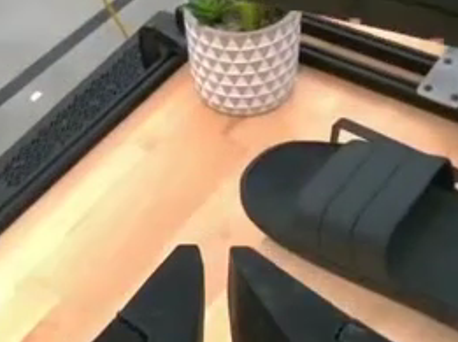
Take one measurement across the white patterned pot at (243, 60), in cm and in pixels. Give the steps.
True size ≈ 12.5 cm
Edges: (190, 64), (297, 64)
Apparent size = 297 - 190 = 107 px
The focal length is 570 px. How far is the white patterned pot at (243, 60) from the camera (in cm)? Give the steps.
Depth = focal length × true size / apparent size = 570 × 12.5 / 107 = 66.6 cm
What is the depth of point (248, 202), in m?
0.406
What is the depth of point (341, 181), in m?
0.371
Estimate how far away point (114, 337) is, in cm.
6.9
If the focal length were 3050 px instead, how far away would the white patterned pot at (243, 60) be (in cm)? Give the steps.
Depth = focal length × true size / apparent size = 3050 × 12.5 / 107 = 356.3 cm
